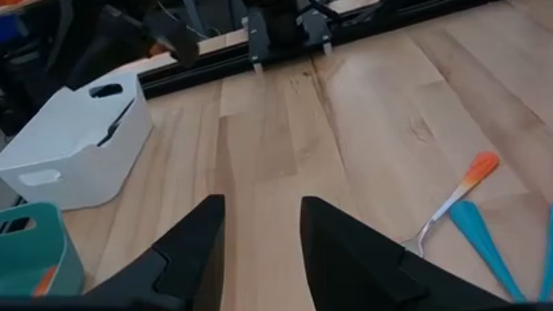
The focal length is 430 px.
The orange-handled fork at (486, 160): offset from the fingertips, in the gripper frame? 21.3 centimetres to the right, then 8.4 centimetres down, then 24.8 centimetres forward
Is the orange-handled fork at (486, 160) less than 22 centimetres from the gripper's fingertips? No
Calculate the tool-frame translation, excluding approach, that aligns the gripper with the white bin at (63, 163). 19.2 centimetres to the left, then 11.9 centimetres down
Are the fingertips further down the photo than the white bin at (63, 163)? Yes
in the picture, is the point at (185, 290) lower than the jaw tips Yes
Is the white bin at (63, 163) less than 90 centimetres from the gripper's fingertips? Yes
